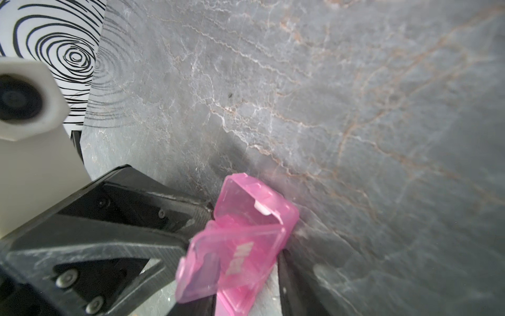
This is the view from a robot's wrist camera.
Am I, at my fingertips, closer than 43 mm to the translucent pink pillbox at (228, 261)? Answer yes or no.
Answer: yes
